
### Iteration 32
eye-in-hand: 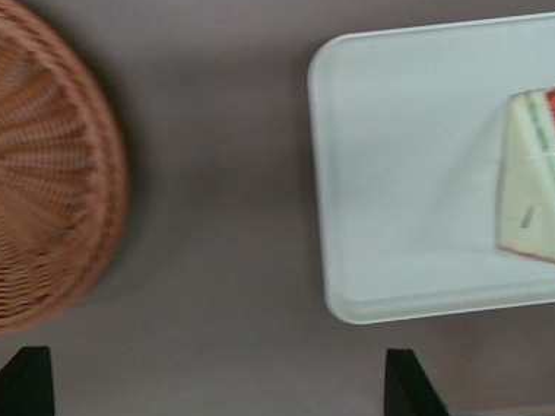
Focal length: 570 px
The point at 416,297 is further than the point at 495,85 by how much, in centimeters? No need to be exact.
Roughly 8 centimetres.
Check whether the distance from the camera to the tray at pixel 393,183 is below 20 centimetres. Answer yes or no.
no
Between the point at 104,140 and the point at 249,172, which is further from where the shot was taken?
The point at 249,172 is more distant.

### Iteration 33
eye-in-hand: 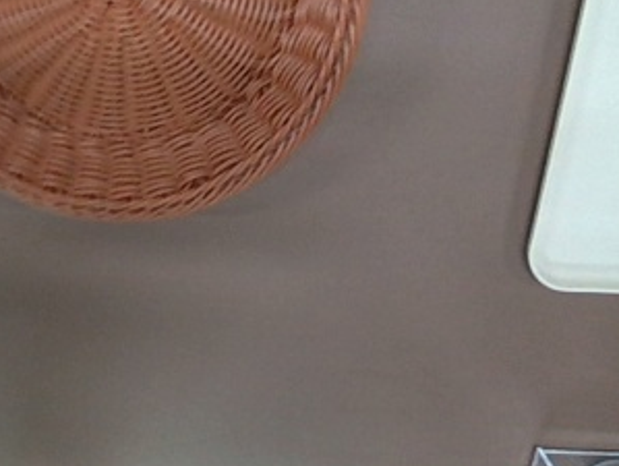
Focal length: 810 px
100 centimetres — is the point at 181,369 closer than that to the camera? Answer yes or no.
yes
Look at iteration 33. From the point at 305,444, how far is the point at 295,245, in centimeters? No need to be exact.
18 centimetres or so.
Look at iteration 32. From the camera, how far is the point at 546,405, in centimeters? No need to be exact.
60 centimetres, roughly.
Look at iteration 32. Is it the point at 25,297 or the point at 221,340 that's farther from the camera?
I think the point at 221,340.
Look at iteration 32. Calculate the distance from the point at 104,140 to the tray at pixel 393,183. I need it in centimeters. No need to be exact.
Just about 24 centimetres.
